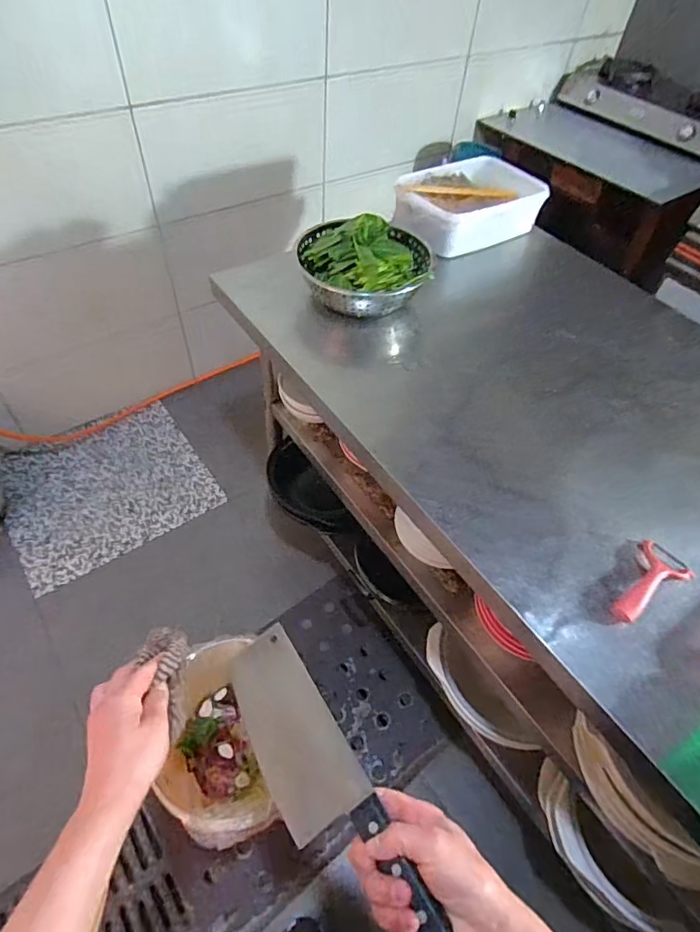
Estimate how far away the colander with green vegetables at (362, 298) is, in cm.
101.1
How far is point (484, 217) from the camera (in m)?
1.171
